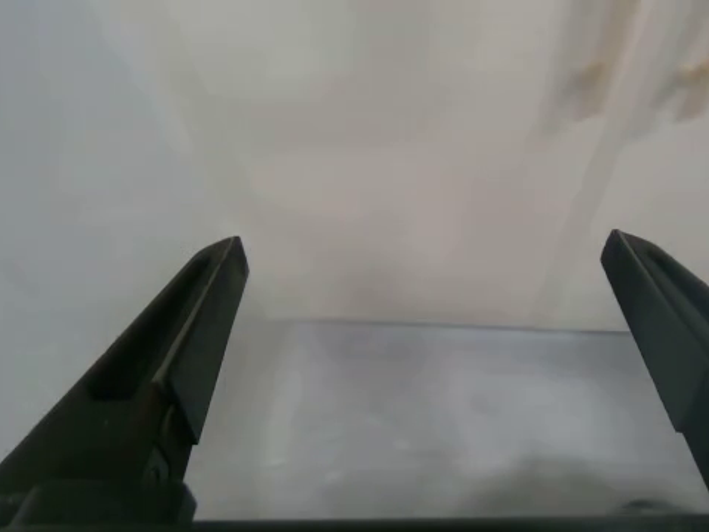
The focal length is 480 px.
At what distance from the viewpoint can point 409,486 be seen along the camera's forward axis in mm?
724

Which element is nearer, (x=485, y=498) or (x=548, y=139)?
(x=548, y=139)

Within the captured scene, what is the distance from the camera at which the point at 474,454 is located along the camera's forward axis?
0.74 meters

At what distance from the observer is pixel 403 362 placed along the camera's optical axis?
82.5cm

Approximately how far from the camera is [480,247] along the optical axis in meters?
0.54

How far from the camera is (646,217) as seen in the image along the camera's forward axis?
48.0cm

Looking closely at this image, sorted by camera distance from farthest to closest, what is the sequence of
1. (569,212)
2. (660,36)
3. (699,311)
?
(569,212) → (660,36) → (699,311)

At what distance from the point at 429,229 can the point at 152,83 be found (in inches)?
11.52

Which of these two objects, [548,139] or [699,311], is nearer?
[699,311]

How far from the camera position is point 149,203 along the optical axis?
1.647ft

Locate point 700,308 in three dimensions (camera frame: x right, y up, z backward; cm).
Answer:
(7.2, -0.9, -9.4)

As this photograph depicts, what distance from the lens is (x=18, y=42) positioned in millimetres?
357

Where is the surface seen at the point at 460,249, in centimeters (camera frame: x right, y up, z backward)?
(12.0, 1.9, -54.7)

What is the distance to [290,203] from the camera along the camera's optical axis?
0.51 meters

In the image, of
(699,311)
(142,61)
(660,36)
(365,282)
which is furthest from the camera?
(365,282)

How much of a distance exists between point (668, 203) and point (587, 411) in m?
0.42

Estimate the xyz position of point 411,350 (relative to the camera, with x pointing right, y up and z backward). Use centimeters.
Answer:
(9.8, -14.8, -83.6)

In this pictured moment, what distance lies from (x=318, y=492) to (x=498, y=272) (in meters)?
0.44

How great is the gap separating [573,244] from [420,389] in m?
0.38

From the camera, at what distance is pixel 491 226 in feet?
1.68

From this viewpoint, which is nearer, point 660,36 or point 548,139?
point 660,36

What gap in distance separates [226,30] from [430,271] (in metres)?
0.34

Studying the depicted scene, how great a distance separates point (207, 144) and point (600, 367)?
2.308ft
